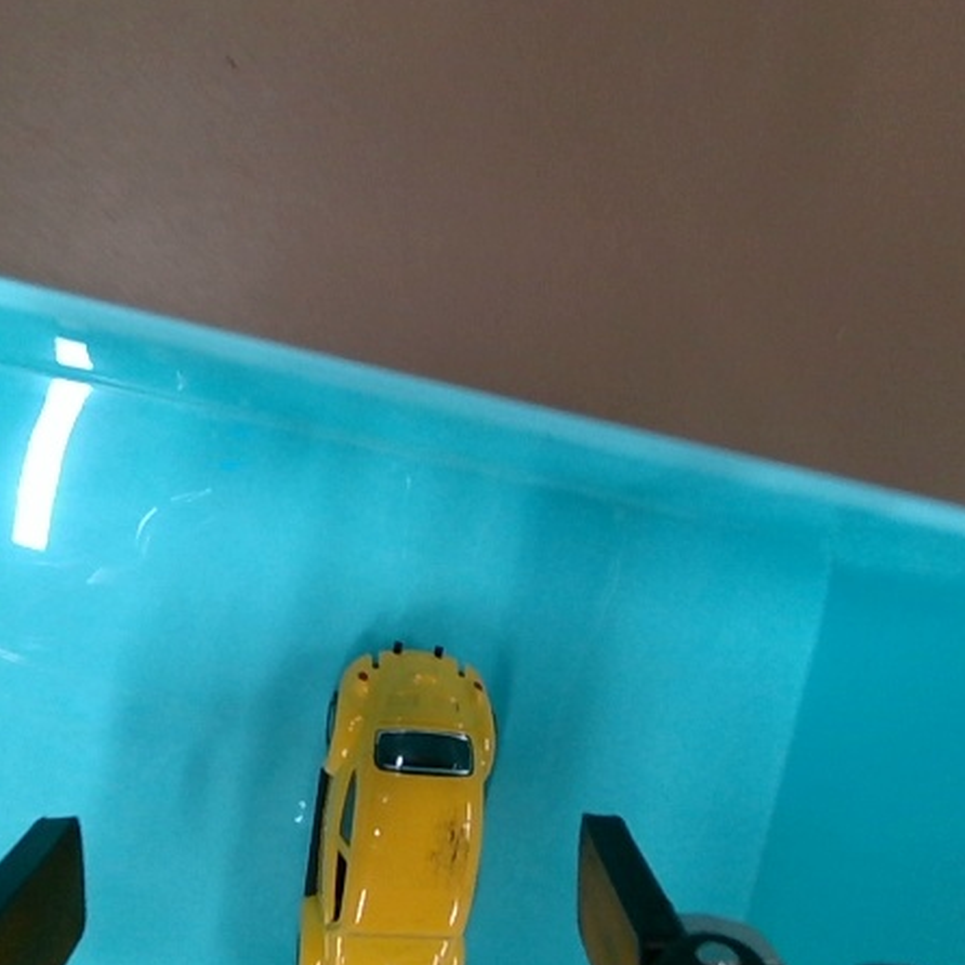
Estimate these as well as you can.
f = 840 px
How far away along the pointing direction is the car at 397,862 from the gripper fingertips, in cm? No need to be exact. The car at 397,862: 4 cm.
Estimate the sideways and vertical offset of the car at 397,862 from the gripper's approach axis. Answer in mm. It's 13 mm to the right and 26 mm down in the gripper's frame.
